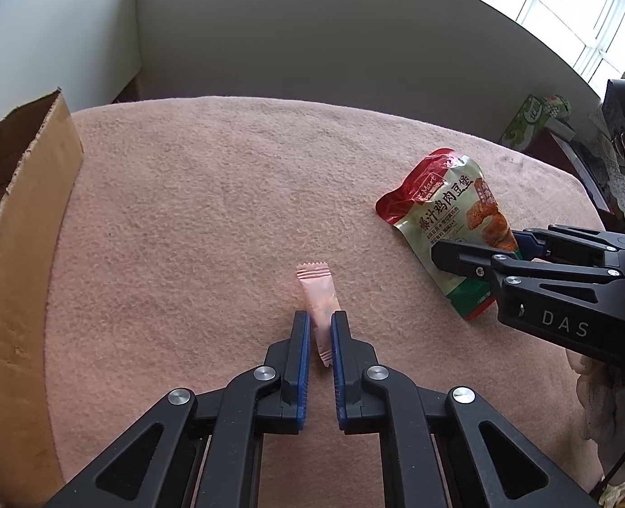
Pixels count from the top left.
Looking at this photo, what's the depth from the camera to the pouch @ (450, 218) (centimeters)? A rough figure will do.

The camera sees the pouch @ (450, 218) at a depth of 15 cm.

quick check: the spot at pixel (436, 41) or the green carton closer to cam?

Looking at the spot at pixel (436, 41) and the green carton, what sits nearer the lens is the spot at pixel (436, 41).

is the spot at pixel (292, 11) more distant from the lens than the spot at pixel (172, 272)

yes

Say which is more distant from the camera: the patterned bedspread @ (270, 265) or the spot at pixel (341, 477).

I can't see the patterned bedspread here.

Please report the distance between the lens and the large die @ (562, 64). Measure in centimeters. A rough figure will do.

I can't spot any large die.

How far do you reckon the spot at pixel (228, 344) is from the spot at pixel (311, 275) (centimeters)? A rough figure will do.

The straight-line distance between the spot at pixel (228, 344) and the spot at pixel (311, 275) is 5 cm.

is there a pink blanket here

yes

